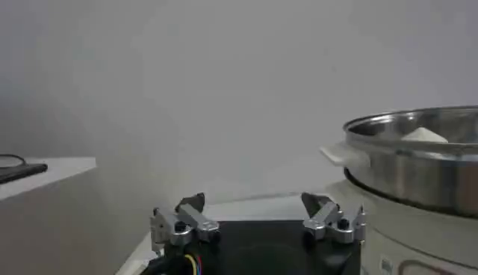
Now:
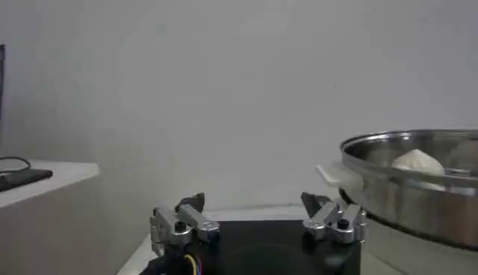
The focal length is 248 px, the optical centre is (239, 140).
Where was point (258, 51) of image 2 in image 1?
[254, 39]
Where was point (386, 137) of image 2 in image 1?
[391, 117]
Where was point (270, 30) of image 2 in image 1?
[266, 16]
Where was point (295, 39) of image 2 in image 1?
[291, 25]
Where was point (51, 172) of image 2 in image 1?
[46, 166]
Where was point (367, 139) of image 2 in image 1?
[371, 120]
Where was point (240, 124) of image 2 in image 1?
[239, 114]
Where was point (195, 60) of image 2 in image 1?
[190, 51]
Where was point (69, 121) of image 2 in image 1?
[64, 118]
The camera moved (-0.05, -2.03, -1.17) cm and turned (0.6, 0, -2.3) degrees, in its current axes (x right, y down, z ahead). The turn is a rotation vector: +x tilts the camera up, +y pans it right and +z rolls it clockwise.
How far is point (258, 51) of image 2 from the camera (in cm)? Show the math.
In image 1: (254, 39)
Lens distortion: small
Corrected for the turn = (254, 39) rotated by (-0.6, 0, 2.3) degrees = (258, 43)
Parallax in y = 43 - 51 = -8 px, too small to triangulate
Estimated depth: about 65.2 cm
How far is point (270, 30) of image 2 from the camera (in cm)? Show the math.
In image 1: (266, 16)
Lens distortion: small
Corrected for the turn = (266, 16) rotated by (-0.6, 0, 2.3) degrees = (271, 20)
Parallax in y = 20 - 30 = -10 px
Pixels from centre = 20 - 140 = -120 px
Depth = (focal length * move down - pixels from centre * move ahead) / parallax = (248 * (-2.03) - (-120) * (-1.17)) / (-10) = (-503.44 - 140.4) / (-10) = -643.84 / (-10) = 64.4 cm
